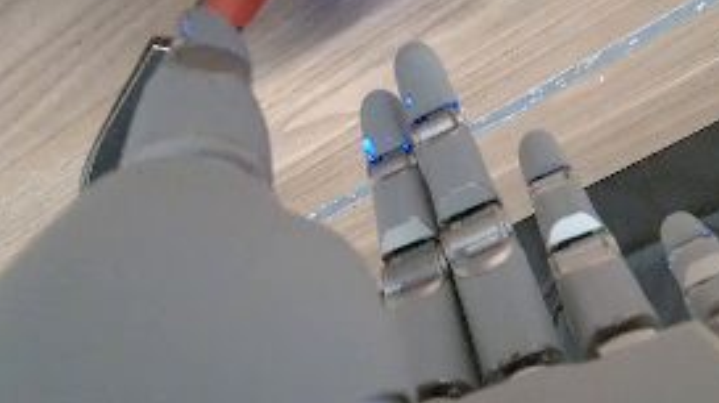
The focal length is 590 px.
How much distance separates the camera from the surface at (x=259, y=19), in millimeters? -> 195 millimeters
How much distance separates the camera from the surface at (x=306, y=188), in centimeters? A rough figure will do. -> 32 centimeters
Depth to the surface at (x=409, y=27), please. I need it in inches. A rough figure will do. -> 9 inches
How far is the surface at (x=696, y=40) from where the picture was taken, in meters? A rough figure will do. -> 0.33 meters
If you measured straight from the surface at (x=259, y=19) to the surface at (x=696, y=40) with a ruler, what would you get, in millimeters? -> 270 millimeters
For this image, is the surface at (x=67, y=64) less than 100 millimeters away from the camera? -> nope
